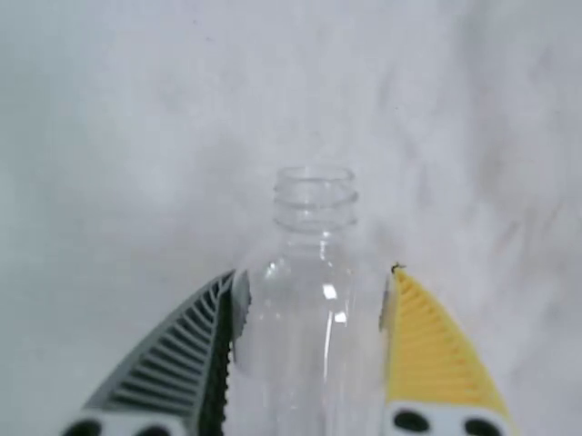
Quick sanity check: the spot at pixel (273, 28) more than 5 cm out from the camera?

Yes

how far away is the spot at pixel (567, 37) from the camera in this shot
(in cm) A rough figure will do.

12 cm

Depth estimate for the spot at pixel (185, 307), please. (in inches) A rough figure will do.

5 in

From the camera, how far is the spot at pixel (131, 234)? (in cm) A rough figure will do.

15 cm

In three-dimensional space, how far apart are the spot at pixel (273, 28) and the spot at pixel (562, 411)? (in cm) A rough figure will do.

16 cm

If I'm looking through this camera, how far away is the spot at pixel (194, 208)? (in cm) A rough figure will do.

14 cm

